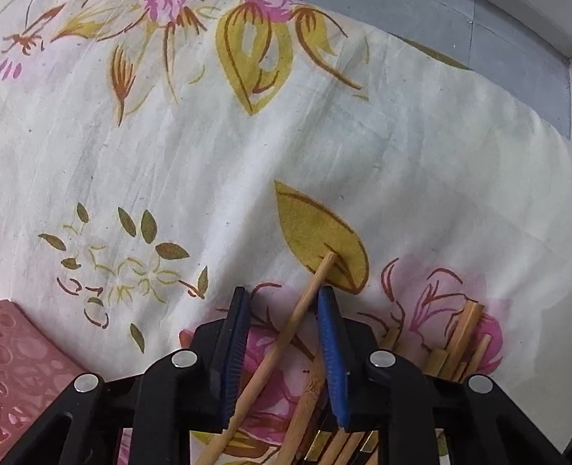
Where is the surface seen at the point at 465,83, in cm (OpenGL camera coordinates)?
(8.3, 6.7, -12.1)

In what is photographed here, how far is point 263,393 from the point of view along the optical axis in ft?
0.421

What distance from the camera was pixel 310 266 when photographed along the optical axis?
0.125 meters

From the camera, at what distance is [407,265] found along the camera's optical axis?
125mm

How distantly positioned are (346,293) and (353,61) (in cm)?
9.5

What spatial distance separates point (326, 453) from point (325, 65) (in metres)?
0.171

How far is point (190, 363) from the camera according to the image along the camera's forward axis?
0.076 m

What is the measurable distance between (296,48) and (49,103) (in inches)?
4.86

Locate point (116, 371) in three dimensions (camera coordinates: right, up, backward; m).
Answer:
(-0.079, -0.066, -0.128)

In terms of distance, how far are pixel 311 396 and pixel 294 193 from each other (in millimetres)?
83

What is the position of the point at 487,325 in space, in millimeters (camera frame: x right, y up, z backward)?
(94, -44, -127)

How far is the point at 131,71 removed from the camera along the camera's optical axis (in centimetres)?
12.1

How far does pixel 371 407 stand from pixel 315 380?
5.9cm

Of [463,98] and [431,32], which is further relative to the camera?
[431,32]

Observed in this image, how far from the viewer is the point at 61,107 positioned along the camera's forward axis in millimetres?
121

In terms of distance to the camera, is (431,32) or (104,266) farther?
(431,32)

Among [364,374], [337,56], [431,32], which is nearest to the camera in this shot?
[364,374]

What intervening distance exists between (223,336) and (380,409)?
4.8cm

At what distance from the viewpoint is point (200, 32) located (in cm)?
12.0

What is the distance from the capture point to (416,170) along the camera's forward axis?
0.122m

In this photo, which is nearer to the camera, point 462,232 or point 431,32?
point 462,232

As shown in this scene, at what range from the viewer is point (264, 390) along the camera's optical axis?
128 millimetres

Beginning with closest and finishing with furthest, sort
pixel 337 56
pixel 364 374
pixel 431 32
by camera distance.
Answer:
pixel 364 374
pixel 337 56
pixel 431 32
